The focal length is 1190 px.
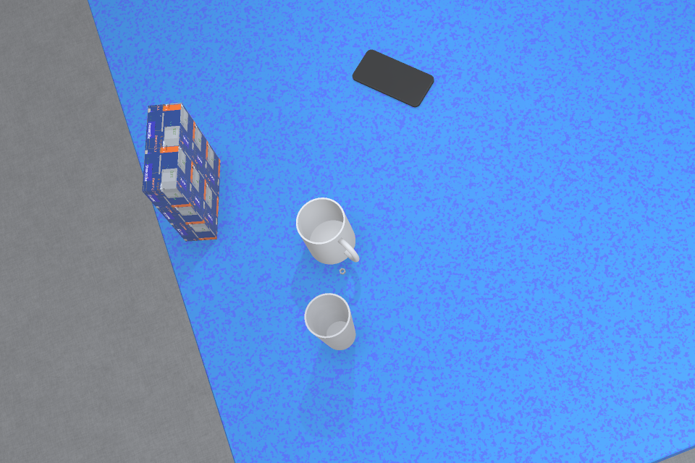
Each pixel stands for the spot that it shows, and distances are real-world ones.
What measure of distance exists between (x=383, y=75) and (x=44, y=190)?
4.758 feet

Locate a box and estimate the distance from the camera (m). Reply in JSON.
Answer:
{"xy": [181, 172], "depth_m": 1.951}

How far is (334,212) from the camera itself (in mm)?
2063

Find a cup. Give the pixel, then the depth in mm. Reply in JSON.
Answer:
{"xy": [331, 320], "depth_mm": 2021}

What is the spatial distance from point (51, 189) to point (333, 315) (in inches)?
60.70

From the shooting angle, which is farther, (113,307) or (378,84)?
(113,307)

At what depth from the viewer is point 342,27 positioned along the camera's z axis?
2249mm

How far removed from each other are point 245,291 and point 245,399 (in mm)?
193

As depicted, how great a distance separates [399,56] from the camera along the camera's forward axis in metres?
2.20

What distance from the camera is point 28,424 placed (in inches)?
120.34

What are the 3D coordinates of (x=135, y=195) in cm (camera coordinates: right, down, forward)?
(-57.8, -9.8, 324.4)

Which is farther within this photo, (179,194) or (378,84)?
(378,84)

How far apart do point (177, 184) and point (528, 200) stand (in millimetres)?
604

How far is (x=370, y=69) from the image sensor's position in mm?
2195

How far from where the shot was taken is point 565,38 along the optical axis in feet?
7.07

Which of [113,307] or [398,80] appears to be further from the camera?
[113,307]

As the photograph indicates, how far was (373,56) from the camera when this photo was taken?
2204mm

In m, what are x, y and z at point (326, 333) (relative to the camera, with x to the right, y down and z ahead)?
(-0.036, 0.173, 2.026)

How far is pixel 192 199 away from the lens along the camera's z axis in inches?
78.93
